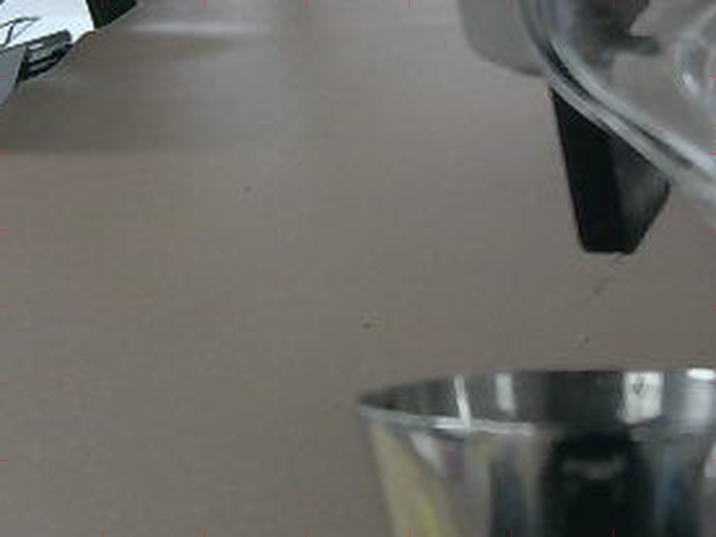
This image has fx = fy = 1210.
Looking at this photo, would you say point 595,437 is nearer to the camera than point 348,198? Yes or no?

Yes.

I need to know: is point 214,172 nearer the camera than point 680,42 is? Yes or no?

No.

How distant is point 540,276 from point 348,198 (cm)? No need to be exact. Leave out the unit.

14

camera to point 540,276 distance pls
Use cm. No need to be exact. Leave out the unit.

52

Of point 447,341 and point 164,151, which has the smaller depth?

point 447,341

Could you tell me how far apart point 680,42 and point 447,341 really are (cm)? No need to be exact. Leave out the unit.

37

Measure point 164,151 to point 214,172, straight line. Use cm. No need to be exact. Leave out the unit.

6

